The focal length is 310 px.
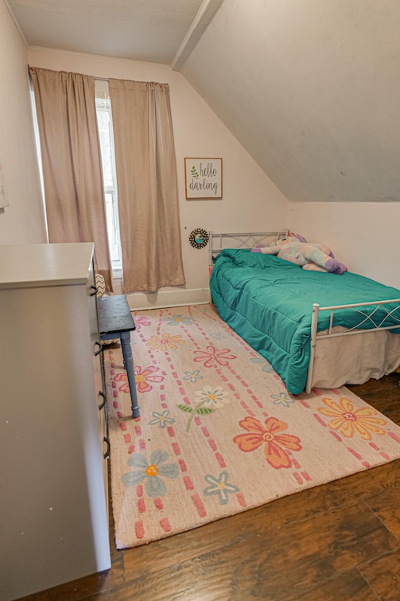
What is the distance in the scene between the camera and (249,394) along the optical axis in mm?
2131

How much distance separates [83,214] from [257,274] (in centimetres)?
185

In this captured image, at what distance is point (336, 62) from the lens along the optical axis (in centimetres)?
181

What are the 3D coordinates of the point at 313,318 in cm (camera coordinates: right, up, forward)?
(69, -10, 189)

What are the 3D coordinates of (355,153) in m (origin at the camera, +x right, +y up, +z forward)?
(1.22, 1.16, 2.33)

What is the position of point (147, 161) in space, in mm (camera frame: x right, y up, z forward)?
(-561, 1485, 3190)

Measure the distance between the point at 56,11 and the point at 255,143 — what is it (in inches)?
81.2

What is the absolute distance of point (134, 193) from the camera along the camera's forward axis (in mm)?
3229

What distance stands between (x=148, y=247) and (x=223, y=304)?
1.05 metres

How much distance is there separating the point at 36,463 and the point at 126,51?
131 inches

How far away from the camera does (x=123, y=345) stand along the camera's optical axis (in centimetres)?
179

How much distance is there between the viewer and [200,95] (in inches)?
128

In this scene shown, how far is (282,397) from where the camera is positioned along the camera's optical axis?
2092mm

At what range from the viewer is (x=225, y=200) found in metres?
3.65

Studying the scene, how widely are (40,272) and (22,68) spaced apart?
261 centimetres

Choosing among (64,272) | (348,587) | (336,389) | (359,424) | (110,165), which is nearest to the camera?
(64,272)

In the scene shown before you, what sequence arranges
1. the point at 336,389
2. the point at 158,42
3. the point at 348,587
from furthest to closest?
the point at 158,42 > the point at 336,389 > the point at 348,587

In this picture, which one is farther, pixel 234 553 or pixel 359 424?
pixel 359 424

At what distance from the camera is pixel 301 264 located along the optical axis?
3.36 metres

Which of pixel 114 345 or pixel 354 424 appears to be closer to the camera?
pixel 354 424

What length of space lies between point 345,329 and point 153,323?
1.92 metres

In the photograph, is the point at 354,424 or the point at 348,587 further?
the point at 354,424

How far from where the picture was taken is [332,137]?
2.37m
